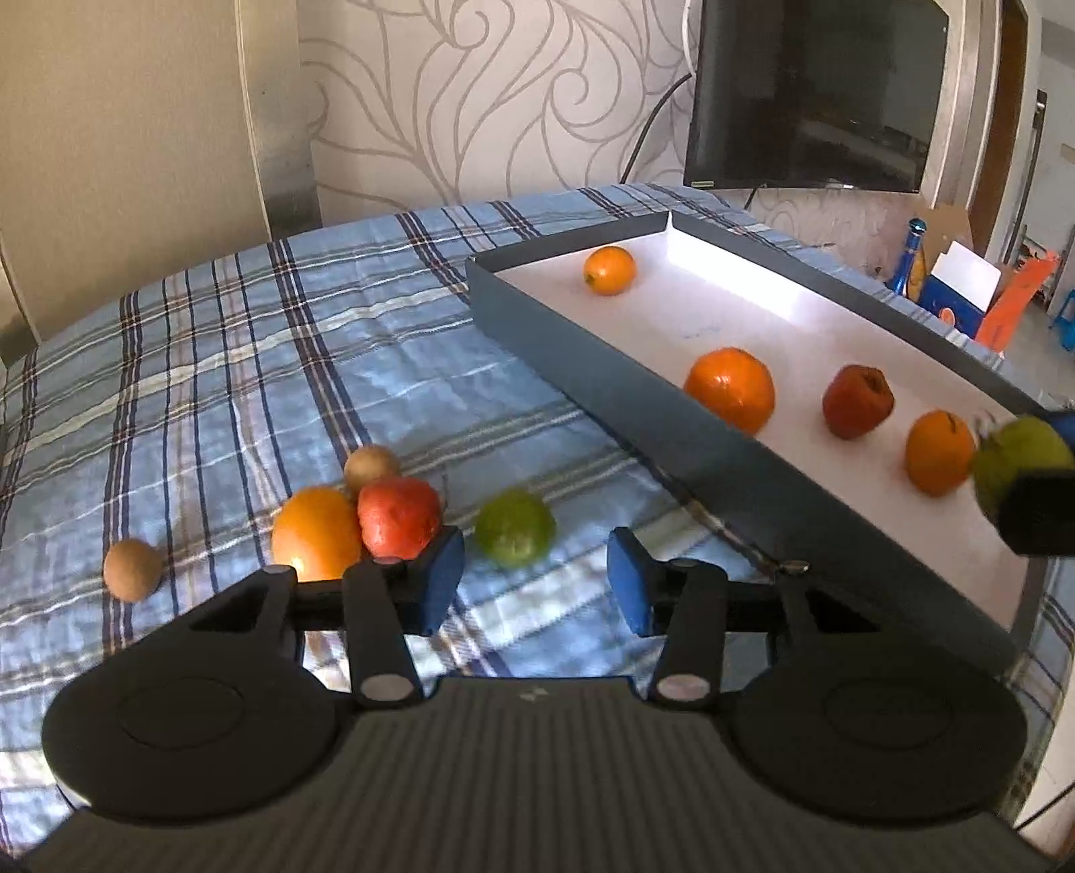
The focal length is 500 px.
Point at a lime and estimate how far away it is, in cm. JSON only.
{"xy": [517, 526], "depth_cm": 15.7}
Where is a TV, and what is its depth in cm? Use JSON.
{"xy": [807, 92], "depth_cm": 57.2}
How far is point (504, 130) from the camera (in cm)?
51.3
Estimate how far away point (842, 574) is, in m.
0.135
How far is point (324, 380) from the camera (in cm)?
24.3
